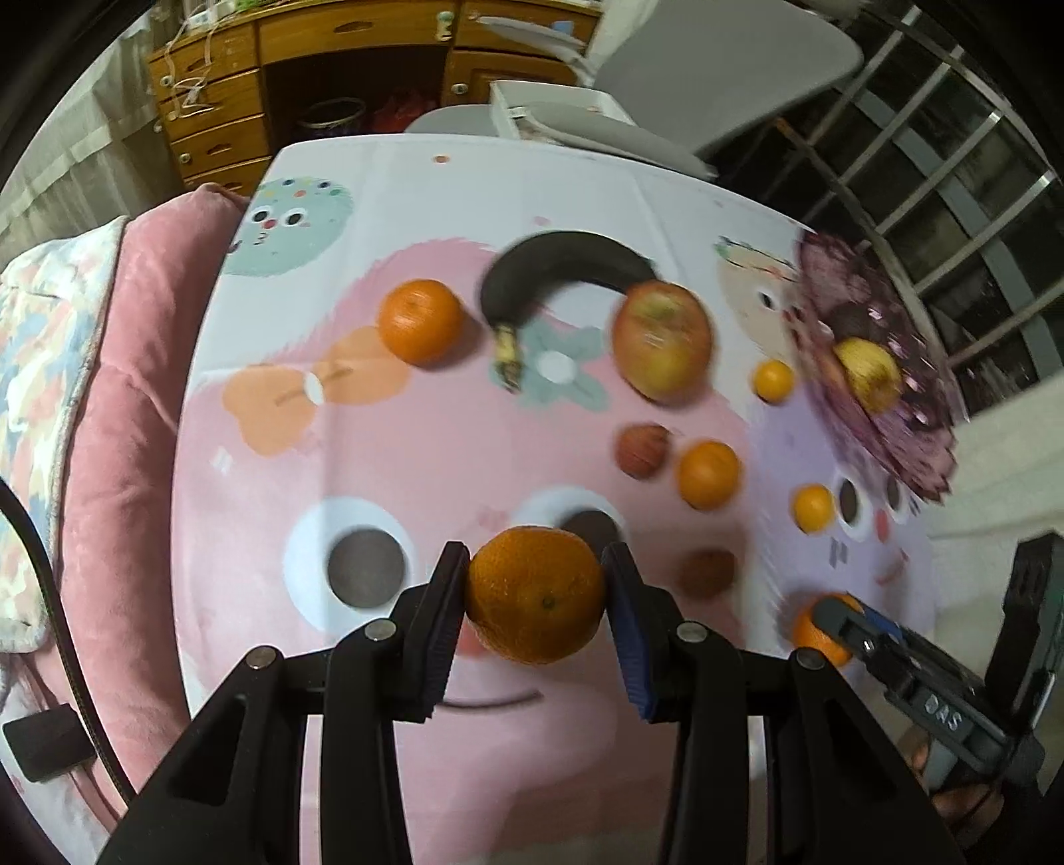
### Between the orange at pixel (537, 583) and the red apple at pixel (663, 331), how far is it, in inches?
6.1 inches.

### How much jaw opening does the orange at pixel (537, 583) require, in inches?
1.4 inches.

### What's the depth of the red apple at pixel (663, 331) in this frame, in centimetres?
19.8 centimetres.

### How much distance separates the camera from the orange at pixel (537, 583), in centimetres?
9.5 centimetres.

